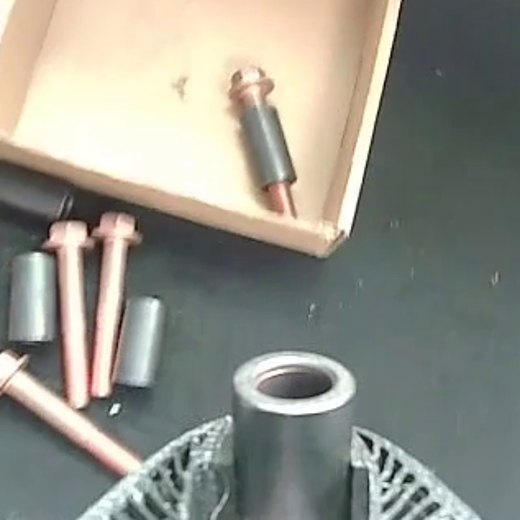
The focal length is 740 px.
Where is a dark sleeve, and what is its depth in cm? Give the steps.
Position in the image: (294, 497)
Endpoints: (235, 476), (351, 476)
Size in pixels = 351 - 235 = 116 px
Actual size: about 1.9 cm
Distance = focal length * actual size / size in pixels = 740 * 1.9 / 116 = 12.1 cm
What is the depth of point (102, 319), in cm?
32.5
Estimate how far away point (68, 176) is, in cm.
31.7
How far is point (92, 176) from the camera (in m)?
0.311
